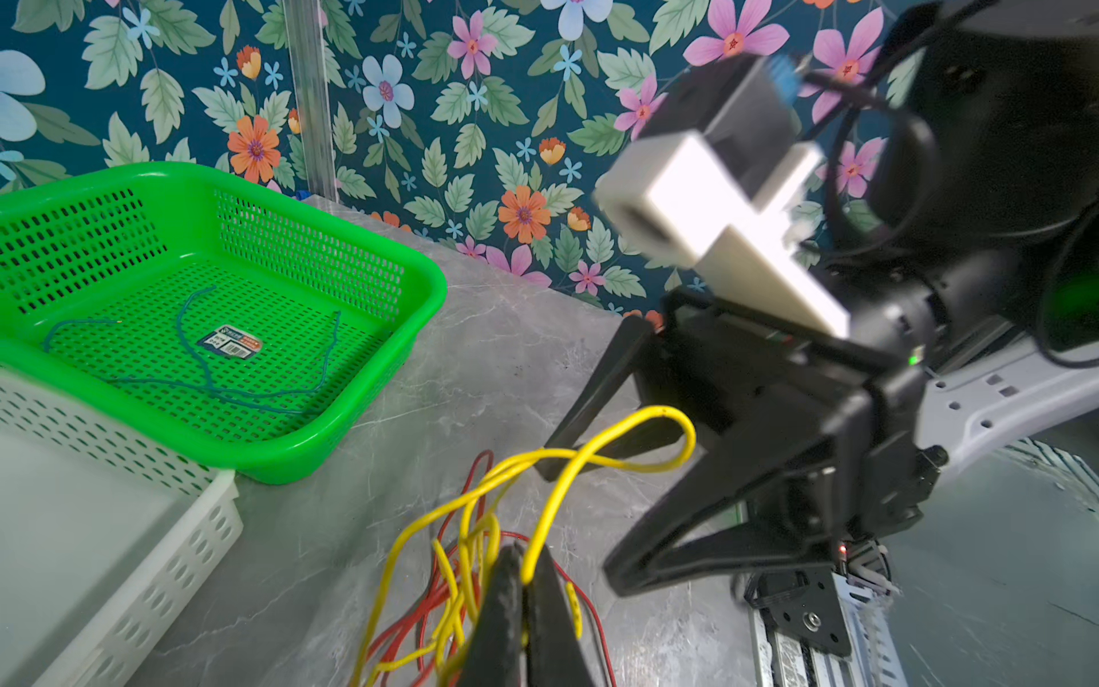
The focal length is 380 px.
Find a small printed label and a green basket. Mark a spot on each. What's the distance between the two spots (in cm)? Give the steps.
Small printed label: pixel (230, 342), depth ≈ 40.6 cm
Green basket: pixel (123, 239), depth ≈ 41.7 cm
Offset in the image plane ≈ 16.4 cm
Depth offset = 41.7 - 40.6 = 1.1 cm
Total distance = sqrt(offset in the image plane^2 + depth offset^2) = sqrt(16.4^2 + 1.1^2) = 16.4 cm
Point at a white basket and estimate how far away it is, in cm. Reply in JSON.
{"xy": [82, 640], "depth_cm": 18.2}
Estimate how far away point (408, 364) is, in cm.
45.2
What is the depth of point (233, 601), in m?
0.263
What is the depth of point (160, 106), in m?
0.442
